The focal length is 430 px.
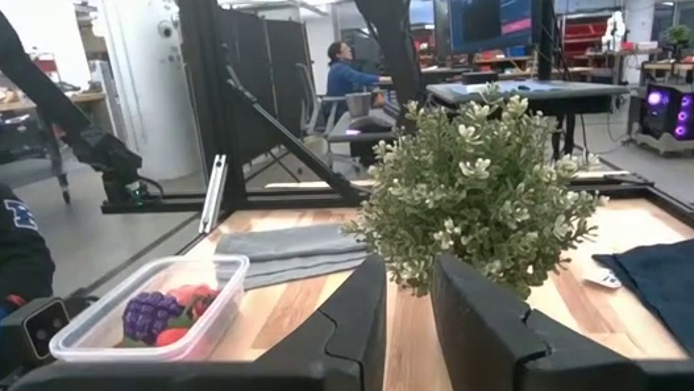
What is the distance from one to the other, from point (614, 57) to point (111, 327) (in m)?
5.171

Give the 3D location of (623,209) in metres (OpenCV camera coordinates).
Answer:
(0.437, 0.023, 0.652)

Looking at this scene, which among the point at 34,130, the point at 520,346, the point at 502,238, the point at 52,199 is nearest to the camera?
the point at 520,346

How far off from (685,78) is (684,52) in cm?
26.0

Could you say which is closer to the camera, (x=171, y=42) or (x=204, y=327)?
(x=204, y=327)

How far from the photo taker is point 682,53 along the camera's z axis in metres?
4.112

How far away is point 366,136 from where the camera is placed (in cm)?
111.3

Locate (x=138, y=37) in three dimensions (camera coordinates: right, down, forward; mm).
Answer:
(-1862, -1417, 3925)

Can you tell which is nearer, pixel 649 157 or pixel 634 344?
pixel 634 344

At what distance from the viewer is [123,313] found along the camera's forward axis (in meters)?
0.429

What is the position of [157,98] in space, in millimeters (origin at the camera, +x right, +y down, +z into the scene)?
(-1772, -913, 4099)

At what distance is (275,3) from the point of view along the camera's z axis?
423.2cm

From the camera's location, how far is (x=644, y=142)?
416.4 centimetres

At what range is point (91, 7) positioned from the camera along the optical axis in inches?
153.51

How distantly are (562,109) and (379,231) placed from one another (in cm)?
100.8

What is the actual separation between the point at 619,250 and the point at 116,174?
2.833ft

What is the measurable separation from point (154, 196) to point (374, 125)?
1.871ft

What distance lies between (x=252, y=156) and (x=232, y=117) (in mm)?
81

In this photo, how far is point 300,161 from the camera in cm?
85.5

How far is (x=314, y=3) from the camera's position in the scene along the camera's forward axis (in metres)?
4.248

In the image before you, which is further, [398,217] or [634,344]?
[634,344]

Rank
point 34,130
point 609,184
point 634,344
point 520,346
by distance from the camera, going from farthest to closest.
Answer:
point 34,130
point 609,184
point 634,344
point 520,346

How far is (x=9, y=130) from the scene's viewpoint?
3640 millimetres
